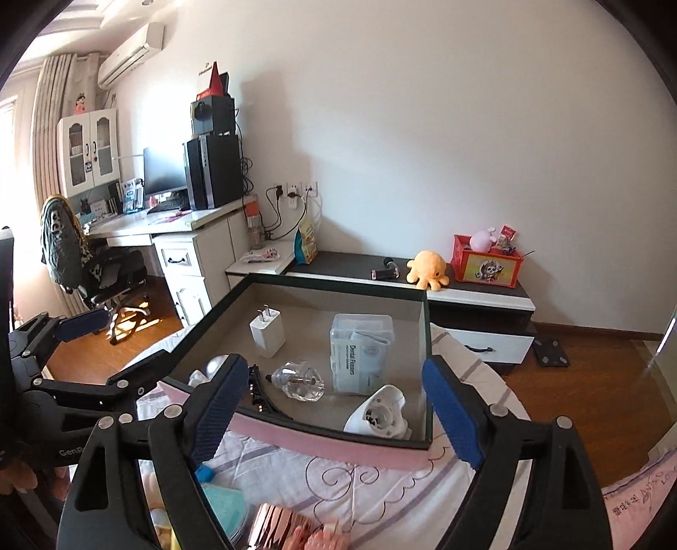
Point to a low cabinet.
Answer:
(465, 296)

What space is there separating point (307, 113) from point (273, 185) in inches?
17.55

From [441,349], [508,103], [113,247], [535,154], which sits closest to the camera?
[441,349]

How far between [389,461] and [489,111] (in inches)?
55.92

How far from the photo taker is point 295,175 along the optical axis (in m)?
1.29

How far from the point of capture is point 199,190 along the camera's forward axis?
1.08 metres

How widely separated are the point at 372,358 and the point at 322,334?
0.14m

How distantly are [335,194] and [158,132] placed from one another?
1.43 m

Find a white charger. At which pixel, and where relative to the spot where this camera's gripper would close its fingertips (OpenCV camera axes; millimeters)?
(267, 332), offset (-81, 15, 177)

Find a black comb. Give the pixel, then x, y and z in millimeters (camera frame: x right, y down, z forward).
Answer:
(258, 391), at (-82, 110, 261)

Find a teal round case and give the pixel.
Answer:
(224, 503)

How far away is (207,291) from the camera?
1110 millimetres

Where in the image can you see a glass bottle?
(298, 378)

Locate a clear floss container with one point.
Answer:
(361, 353)

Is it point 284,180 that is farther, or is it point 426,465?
point 284,180

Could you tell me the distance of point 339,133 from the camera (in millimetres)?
1130

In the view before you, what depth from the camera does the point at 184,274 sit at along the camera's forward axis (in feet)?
3.55

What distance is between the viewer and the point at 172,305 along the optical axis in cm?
172.6

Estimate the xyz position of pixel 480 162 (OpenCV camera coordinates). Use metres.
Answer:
(0.718, -0.624, 1.019)

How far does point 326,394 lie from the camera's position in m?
0.27

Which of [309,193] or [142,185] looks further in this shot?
[142,185]

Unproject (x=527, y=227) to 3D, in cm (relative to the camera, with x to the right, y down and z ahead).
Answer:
(103.5, -33.4, 108.7)

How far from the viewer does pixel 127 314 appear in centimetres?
159.1
